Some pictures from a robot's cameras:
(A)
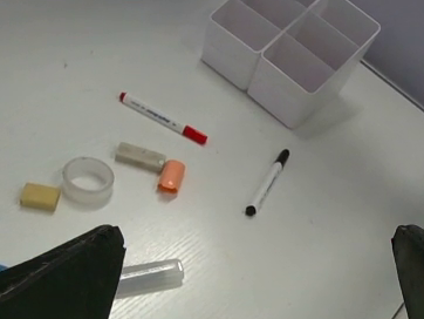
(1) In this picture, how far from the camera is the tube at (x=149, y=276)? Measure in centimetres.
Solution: Looking through the camera, the tube at (x=149, y=276) is about 44.2 cm away.
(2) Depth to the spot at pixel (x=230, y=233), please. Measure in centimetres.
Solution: The camera sees the spot at pixel (x=230, y=233) at a depth of 50.7 cm.
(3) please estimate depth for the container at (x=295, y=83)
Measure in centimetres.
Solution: The depth at the container at (x=295, y=83) is 59.8 cm.
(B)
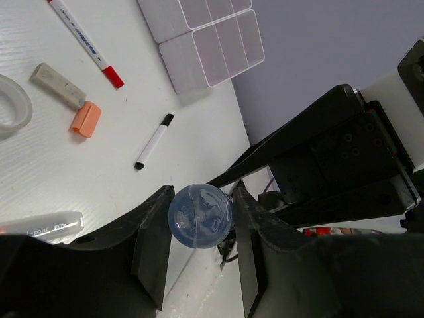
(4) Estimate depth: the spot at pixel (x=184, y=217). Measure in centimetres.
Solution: Along the camera's viewing axis, the spot at pixel (x=184, y=217) is 12.2 cm out.
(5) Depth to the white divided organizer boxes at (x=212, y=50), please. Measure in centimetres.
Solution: Relative to the camera, the white divided organizer boxes at (x=212, y=50) sit at a depth of 44.5 cm.
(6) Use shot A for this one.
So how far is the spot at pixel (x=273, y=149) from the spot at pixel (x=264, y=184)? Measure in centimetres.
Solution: Measured point to point, the spot at pixel (x=273, y=149) and the spot at pixel (x=264, y=184) are 7.1 cm apart.
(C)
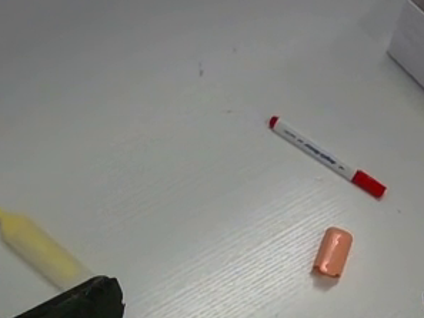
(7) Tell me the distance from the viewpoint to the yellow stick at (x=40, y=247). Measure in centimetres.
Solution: The yellow stick at (x=40, y=247) is at a depth of 43.3 cm.
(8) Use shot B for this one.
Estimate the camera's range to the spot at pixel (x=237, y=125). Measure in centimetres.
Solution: The range from the camera to the spot at pixel (x=237, y=125) is 70.5 cm.
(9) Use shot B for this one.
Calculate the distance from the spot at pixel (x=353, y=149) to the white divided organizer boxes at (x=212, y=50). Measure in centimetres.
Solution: From the spot at pixel (x=353, y=149) to the white divided organizer boxes at (x=212, y=50) it is 35.5 cm.
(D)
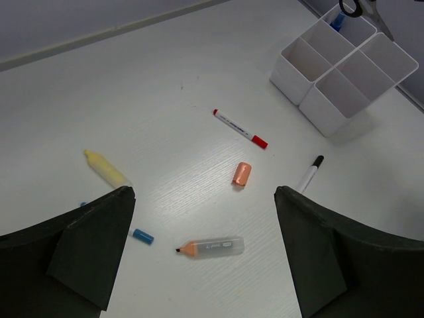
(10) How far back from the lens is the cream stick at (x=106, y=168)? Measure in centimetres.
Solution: The distance from the camera to the cream stick at (x=106, y=168) is 41.4 cm.
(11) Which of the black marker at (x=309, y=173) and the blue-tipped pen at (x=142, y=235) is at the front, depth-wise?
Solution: Of the black marker at (x=309, y=173) and the blue-tipped pen at (x=142, y=235), the shallower in depth is the blue-tipped pen.
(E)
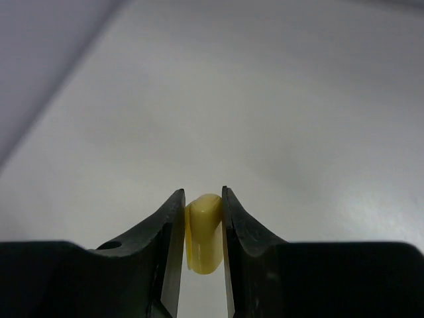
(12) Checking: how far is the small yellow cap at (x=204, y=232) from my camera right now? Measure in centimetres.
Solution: In camera coordinates, the small yellow cap at (x=204, y=232) has a depth of 14.1 cm.
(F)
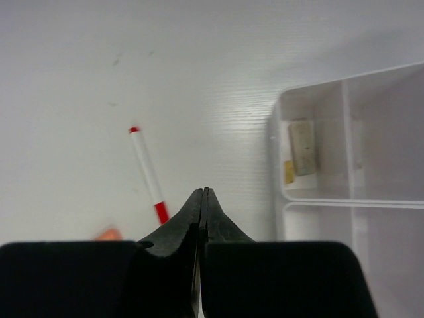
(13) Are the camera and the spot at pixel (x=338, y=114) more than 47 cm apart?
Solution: no
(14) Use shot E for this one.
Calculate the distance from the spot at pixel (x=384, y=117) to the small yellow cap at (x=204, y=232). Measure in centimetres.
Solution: Measured in 3D, the distance from the spot at pixel (x=384, y=117) to the small yellow cap at (x=204, y=232) is 31.4 cm.
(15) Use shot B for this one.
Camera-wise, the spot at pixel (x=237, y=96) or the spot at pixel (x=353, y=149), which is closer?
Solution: For the spot at pixel (x=237, y=96) versus the spot at pixel (x=353, y=149), closer to the camera is the spot at pixel (x=353, y=149).
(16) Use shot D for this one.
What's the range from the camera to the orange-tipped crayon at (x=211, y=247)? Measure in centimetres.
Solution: By my estimate, the orange-tipped crayon at (x=211, y=247) is 38.5 cm from the camera.
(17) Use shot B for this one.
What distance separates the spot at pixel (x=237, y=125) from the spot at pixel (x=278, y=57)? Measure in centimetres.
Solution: Straight-line distance, the spot at pixel (x=237, y=125) to the spot at pixel (x=278, y=57): 20.8 cm.
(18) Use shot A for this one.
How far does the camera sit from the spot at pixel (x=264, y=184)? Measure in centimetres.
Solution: The camera sees the spot at pixel (x=264, y=184) at a depth of 55.9 cm.
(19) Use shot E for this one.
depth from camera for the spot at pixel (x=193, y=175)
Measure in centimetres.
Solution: Along the camera's viewing axis, the spot at pixel (x=193, y=175) is 40.4 cm out.
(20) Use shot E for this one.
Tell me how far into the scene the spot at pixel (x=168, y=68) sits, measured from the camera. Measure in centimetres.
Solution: The range from the camera to the spot at pixel (x=168, y=68) is 49.5 cm.
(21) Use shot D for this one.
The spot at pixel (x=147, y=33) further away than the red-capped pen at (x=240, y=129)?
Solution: yes
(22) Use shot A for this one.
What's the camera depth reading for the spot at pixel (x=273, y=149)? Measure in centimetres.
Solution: The estimated depth of the spot at pixel (x=273, y=149) from the camera is 61.1 cm.
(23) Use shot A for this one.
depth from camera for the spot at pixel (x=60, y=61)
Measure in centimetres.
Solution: The camera's distance to the spot at pixel (x=60, y=61) comes out to 62.2 cm.
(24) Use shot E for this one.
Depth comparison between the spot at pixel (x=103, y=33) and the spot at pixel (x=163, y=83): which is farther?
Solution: Between the spot at pixel (x=103, y=33) and the spot at pixel (x=163, y=83), the greater distance from the camera belongs to the spot at pixel (x=103, y=33).
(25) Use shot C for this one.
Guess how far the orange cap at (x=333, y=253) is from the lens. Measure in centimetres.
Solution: The estimated depth of the orange cap at (x=333, y=253) from the camera is 43.4 cm.
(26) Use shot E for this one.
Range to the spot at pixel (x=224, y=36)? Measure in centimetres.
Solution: Relative to the camera, the spot at pixel (x=224, y=36) sits at a depth of 47.3 cm.
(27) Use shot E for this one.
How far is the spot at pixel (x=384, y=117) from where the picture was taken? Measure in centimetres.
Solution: The depth of the spot at pixel (x=384, y=117) is 33.7 cm.
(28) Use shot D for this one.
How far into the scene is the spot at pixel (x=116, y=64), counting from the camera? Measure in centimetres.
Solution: The spot at pixel (x=116, y=64) lies at roughly 52.5 cm from the camera.
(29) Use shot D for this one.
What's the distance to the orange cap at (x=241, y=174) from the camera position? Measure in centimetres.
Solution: The distance between the lens and the orange cap at (x=241, y=174) is 44.2 cm.
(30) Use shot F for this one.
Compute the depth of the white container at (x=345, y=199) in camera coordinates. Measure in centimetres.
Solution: The camera sees the white container at (x=345, y=199) at a depth of 19.8 cm.
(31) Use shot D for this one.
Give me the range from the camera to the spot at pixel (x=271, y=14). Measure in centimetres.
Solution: The spot at pixel (x=271, y=14) has a depth from the camera of 67.4 cm.
